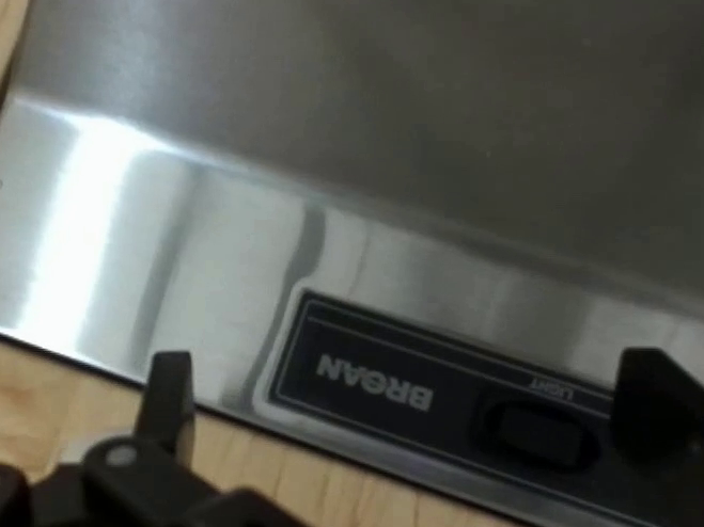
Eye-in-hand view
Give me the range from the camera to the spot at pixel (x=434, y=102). In camera coordinates, the spot at pixel (x=434, y=102) has a depth of 17.5 cm.
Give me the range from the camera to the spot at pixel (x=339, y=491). In camera coordinates, the spot at pixel (x=339, y=491) has a depth of 19.3 cm.
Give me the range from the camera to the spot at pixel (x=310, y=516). In camera coordinates, the spot at pixel (x=310, y=516) has a depth of 19.1 cm.
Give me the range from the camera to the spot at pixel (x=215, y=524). In camera coordinates, the spot at pixel (x=215, y=524) has a depth of 8.9 cm.
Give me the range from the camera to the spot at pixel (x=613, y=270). In camera coordinates, the spot at pixel (x=613, y=270) has a depth of 20.2 cm.
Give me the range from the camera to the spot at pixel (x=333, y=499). In camera coordinates, the spot at pixel (x=333, y=499) has a depth of 19.2 cm.
